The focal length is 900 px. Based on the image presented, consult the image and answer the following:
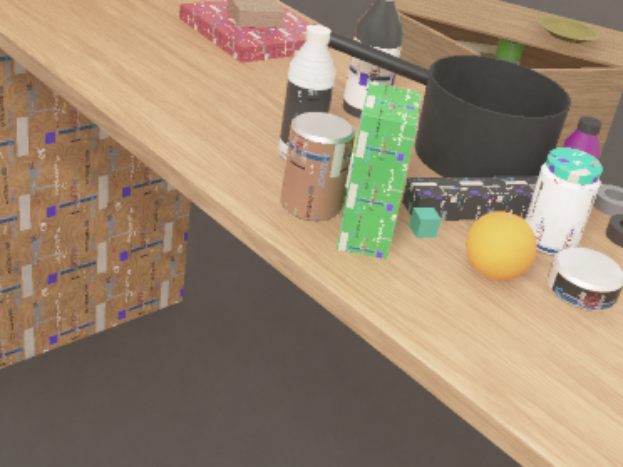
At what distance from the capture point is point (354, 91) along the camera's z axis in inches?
51.65

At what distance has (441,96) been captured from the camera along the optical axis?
1174 mm

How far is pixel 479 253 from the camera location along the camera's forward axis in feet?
3.24

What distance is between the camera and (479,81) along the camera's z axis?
51.77 inches

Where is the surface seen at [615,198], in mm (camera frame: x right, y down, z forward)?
(424, -50, 1220)

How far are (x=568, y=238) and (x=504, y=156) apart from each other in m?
0.16

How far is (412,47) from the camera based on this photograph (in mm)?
2256

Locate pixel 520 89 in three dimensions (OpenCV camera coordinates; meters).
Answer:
(0.307, -0.214, 1.304)

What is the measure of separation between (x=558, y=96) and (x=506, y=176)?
16.2cm

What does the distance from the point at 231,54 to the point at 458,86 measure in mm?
368

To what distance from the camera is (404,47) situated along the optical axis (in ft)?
7.47

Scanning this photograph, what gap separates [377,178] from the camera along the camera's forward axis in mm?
971

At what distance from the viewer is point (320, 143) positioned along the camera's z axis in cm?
101.0

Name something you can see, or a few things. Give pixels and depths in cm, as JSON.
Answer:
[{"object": "box", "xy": [245, 37], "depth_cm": 145.1}, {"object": "can", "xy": [317, 166], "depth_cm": 102.6}, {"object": "jar", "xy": [563, 200], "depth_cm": 103.2}]

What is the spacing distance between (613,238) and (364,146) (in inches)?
15.25
